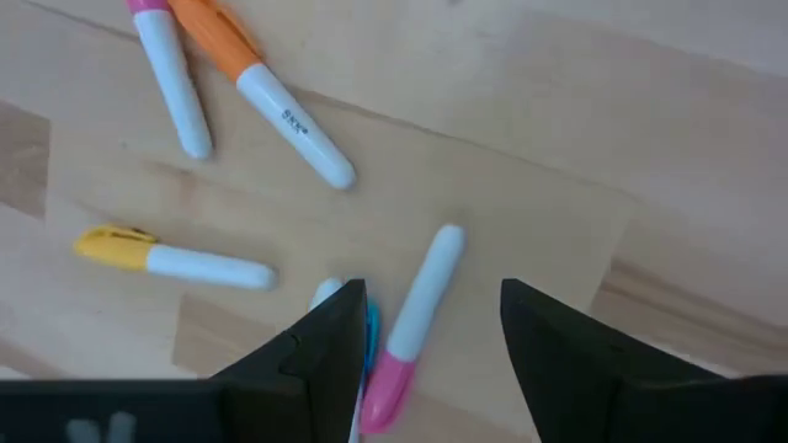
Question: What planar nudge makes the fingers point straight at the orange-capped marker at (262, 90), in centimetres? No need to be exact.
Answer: Go 6 centimetres to the left and 5 centimetres up.

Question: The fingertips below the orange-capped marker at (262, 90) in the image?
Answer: Yes.

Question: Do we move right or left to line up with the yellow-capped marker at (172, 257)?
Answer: Should be left.

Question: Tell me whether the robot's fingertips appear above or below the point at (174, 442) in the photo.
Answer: In the photo, the robot's fingertips are above the point at (174, 442).

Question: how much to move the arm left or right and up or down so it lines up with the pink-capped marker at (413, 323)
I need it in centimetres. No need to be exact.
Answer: Move the gripper 0 centimetres to the left and 3 centimetres down.

